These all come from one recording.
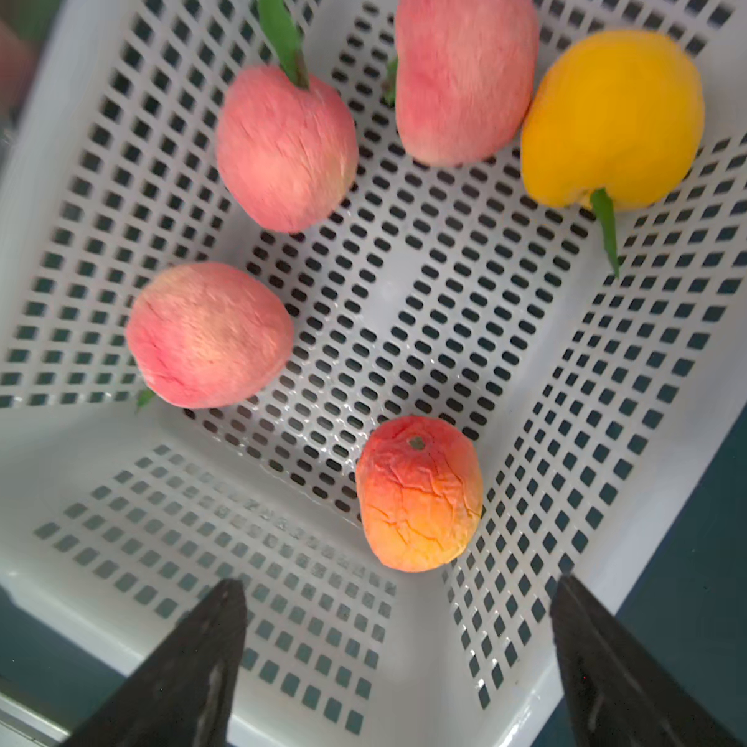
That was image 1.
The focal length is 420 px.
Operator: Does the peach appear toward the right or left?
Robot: left
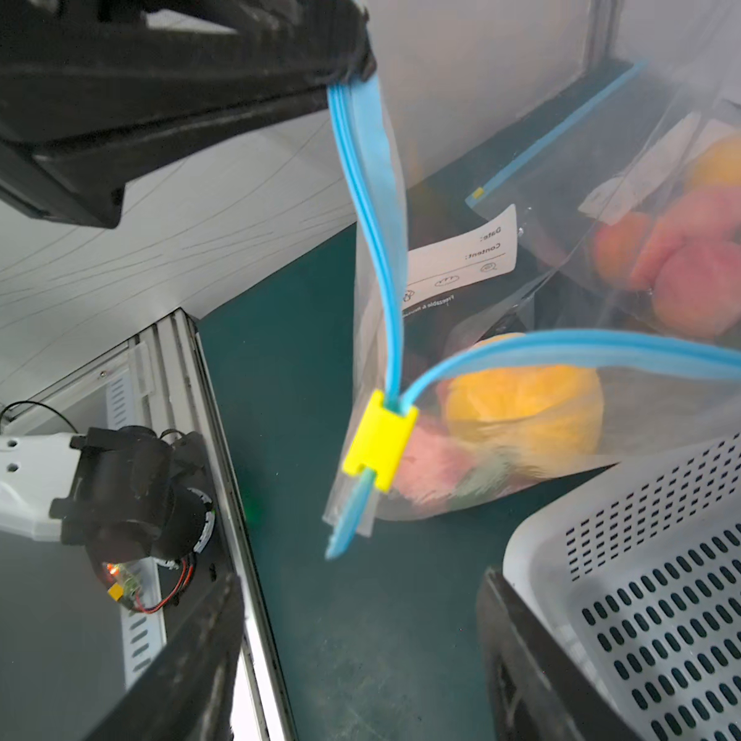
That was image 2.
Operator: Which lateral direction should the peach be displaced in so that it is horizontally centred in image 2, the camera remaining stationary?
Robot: left
